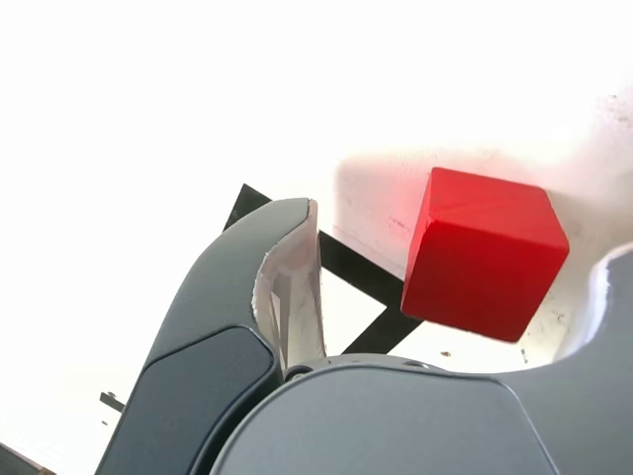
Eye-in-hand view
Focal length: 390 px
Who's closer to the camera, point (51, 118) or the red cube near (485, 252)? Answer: red cube near (485, 252)
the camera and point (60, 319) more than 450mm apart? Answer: no
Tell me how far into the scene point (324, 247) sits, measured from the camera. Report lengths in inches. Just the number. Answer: 7.1
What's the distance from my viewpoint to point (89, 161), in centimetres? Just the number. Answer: 19.4
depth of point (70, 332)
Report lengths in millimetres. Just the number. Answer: 295
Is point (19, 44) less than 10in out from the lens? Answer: yes
